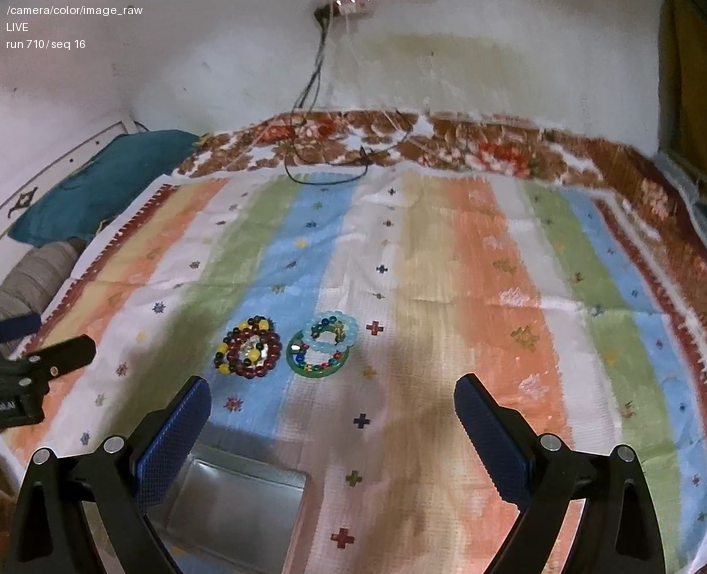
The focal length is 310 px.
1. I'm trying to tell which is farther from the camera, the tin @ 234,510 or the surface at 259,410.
surface at 259,410
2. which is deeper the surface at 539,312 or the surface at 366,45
surface at 366,45
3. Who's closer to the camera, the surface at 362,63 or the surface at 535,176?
surface at 535,176
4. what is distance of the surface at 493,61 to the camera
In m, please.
0.664
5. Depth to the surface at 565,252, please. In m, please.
0.453
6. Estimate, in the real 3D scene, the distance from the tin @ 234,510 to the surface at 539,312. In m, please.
0.424
